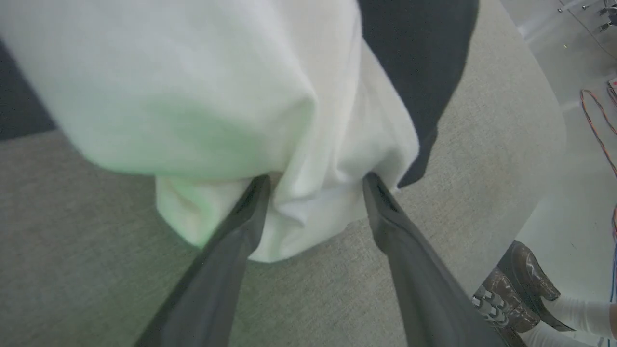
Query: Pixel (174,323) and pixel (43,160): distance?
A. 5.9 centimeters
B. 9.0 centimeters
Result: B
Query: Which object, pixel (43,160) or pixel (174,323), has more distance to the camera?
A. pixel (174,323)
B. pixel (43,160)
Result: B
